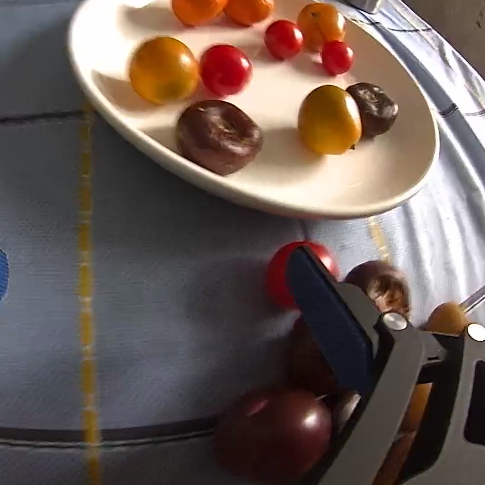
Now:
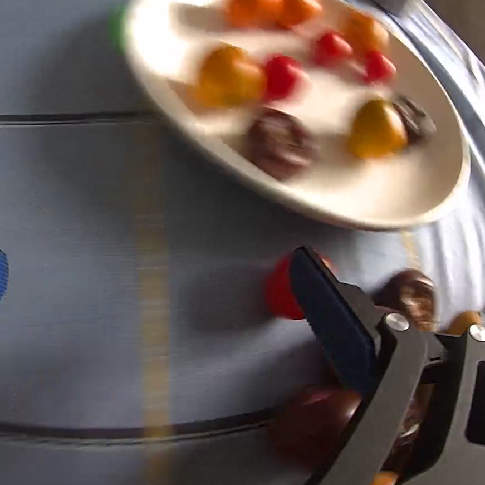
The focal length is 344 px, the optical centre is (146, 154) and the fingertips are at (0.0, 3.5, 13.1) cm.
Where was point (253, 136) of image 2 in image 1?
[186, 126]
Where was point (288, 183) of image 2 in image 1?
[225, 174]
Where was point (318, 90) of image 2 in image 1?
[264, 79]
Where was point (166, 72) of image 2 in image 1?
[110, 71]
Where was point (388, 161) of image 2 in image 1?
[348, 149]
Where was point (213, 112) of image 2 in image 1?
[154, 107]
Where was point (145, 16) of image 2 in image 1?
[87, 17]
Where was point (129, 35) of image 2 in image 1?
[72, 36]
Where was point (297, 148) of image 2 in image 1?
[233, 136]
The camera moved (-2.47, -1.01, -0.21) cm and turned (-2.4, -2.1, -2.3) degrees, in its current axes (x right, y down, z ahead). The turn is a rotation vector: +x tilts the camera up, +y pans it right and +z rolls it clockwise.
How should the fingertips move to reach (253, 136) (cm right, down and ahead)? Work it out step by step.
In image 1: (186, 126)
Lens distortion: small
Corrected for the turn = (186, 126) rotated by (2.4, 2.1, 2.3) degrees = (200, 113)
Parallax in x = 200 - 253 = -53 px
Pixels from centre = 200 - 146 = 54 px
Depth = (focal length * move right - pixels from centre * move ahead) / parallax = (344 * (-2.47) - 54 * (-0.21)) / (-53) = (-849.68 - (-11.34)) / (-53) = -838.34 / (-53) = 15.8 cm
Right of the camera: about 5.1 cm
Down from the camera: about -0.8 cm
Offset = (right, down, depth) - fingertips = (5.1, -0.8, 15.8) - (0.0, 3.5, 13.1) = (5.1, -4.3, 2.7) cm
Between the fingers? no
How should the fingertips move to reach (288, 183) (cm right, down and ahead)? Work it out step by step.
In image 1: (225, 174)
Lens distortion: too large to triangulate
Depth: about 16.0 cm
Right of the camera: about 7.1 cm
Down from the camera: about 1.4 cm
Offset = (right, down, depth) - fingertips = (7.1, 1.4, 16.0) - (0.0, 3.5, 13.1) = (7.1, -2.1, 2.9) cm
Between the fingers? no
